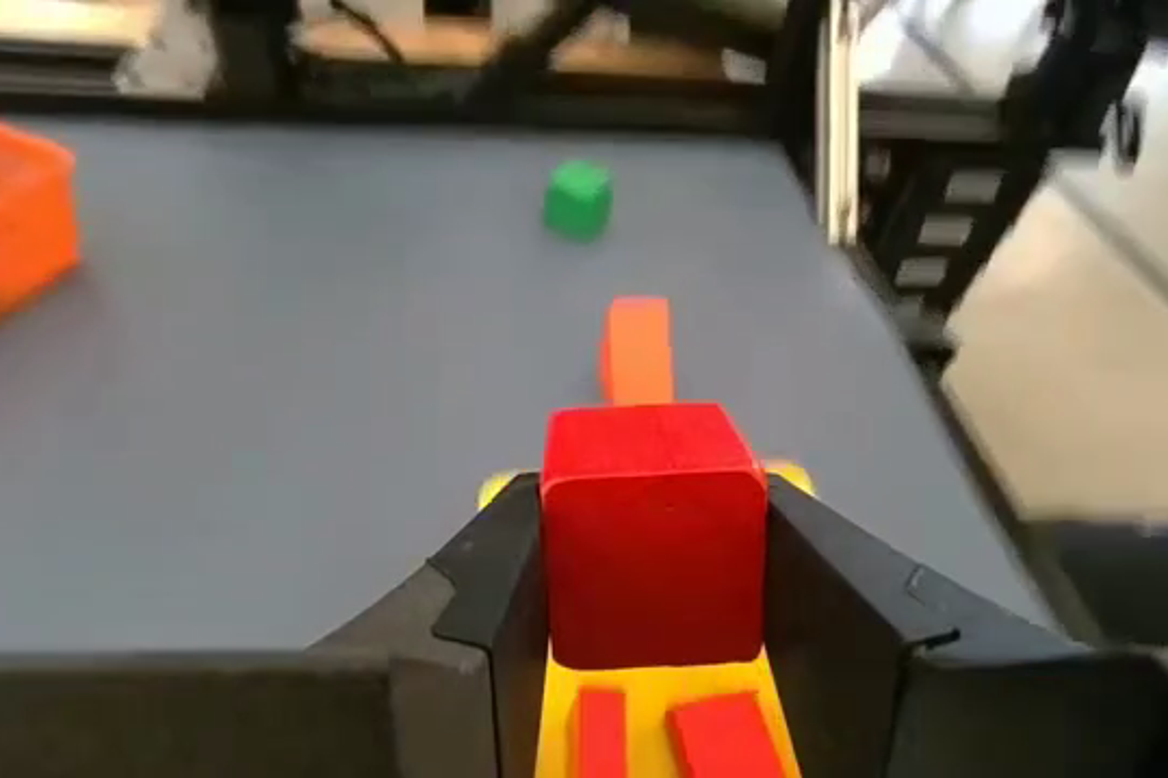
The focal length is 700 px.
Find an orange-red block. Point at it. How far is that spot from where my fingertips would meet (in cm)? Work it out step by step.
Where the fingertips would meet: at (649, 520), depth ≈ 11.0 cm
Orange-red block: at (633, 349), depth ≈ 32.0 cm
Forward = object depth - fingertip depth = 32.0 - 11.0 = 21.0 cm
Right of the fingertips ≈ 1.2 cm
Down from the fingertips ≈ -4.1 cm
Distance = √(forward² + right² + down²) = √(21.0² + 1.2² + (-4.1)²) = 21.4 cm
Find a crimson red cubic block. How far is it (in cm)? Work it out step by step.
Position in the image: (601, 703)
Edge pixels: (570, 733), (625, 733)
Span in the image = 625 - 570 = 55 px
Real span ≈ 1.6 cm
Distance = focal length × real span / span in the image = 700 × 1.6 / 55 = 20.4 cm
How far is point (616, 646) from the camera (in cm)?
10.0
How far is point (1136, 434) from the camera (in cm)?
148.9
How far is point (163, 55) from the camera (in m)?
0.46
